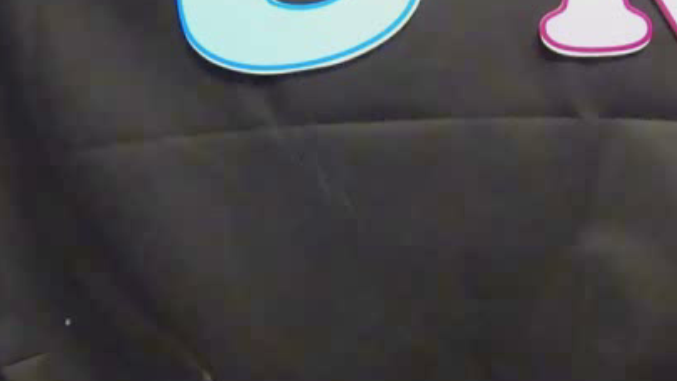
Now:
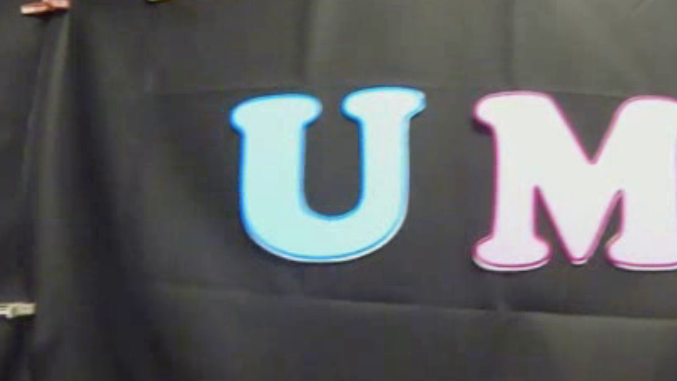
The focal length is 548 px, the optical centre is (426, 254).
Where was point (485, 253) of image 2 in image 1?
[557, 31]
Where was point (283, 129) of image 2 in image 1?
out of view
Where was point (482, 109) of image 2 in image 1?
out of view
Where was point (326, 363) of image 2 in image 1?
[334, 225]
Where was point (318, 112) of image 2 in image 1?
out of view
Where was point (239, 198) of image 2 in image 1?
[177, 5]
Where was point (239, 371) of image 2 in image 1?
[212, 254]
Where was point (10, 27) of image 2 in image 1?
out of view
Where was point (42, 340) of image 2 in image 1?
out of view
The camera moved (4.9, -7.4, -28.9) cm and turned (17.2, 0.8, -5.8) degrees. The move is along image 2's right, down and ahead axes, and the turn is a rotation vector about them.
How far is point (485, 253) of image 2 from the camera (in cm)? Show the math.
Same point in image 1: (557, 31)
Lens distortion: too large to triangulate
Estimated depth ≈ 84.7 cm
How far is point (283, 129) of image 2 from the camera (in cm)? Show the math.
Same point in image 1: out of view, so can't triangulate
Estimated depth ≈ 88.4 cm
